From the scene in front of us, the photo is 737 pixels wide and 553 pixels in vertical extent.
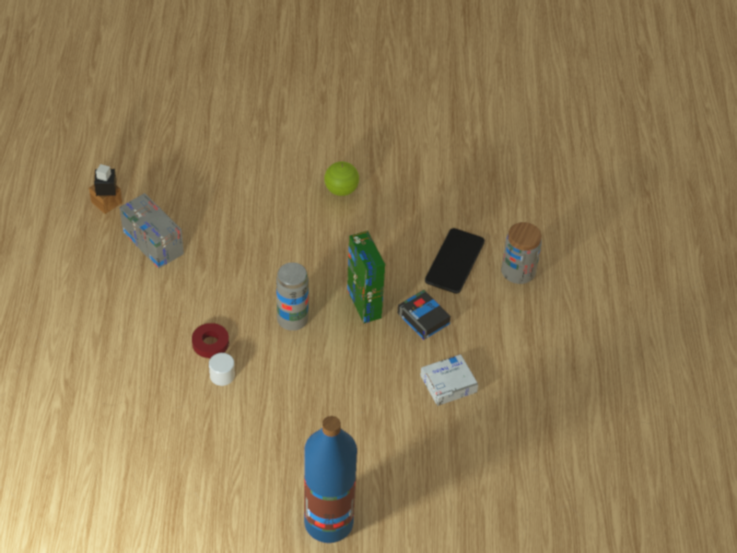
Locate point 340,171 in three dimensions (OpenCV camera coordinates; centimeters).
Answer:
(-5.9, -21.8, 307.4)

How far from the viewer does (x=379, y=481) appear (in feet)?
8.78

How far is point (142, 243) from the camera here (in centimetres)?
297.8

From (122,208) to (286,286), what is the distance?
1.383 feet

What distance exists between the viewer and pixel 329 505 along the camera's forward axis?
8.184 ft

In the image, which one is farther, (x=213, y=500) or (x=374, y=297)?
(x=374, y=297)

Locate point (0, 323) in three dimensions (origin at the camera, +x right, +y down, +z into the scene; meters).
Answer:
(-0.718, 0.091, 2.876)

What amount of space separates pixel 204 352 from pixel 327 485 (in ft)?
1.63

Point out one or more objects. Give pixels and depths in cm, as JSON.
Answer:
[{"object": "box", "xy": [449, 380], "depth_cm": 279.3}]

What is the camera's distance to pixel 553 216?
3.11 metres

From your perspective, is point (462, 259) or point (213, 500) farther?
point (462, 259)

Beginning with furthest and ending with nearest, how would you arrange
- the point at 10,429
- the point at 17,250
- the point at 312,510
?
1. the point at 17,250
2. the point at 10,429
3. the point at 312,510

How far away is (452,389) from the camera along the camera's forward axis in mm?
2779

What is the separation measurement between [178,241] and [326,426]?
0.73 m

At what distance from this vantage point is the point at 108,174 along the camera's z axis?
3007mm

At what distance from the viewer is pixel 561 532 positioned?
2.62 m

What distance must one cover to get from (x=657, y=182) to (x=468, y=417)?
2.480 feet

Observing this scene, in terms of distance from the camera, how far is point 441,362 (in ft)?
9.25
